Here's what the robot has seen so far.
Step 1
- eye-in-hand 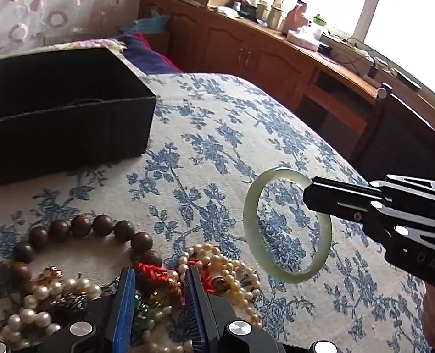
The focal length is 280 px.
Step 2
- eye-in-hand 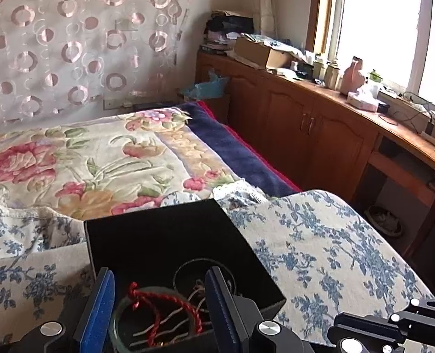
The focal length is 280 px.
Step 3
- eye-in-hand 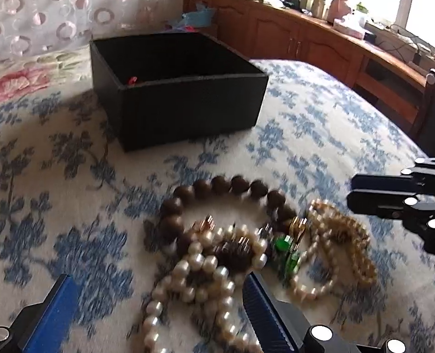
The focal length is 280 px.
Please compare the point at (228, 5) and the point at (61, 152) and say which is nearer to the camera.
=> the point at (61, 152)
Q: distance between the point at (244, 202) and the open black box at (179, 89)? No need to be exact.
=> 9 centimetres
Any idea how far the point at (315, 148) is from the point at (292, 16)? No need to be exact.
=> 142 centimetres
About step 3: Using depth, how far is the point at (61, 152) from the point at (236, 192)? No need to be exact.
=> 14 centimetres
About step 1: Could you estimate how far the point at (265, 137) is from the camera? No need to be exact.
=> 33 centimetres
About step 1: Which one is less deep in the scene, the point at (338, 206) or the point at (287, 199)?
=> the point at (338, 206)
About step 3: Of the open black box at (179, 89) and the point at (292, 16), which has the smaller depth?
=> the open black box at (179, 89)
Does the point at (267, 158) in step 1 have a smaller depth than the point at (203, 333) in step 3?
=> no
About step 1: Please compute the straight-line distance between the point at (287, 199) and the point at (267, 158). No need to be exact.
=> 6 centimetres
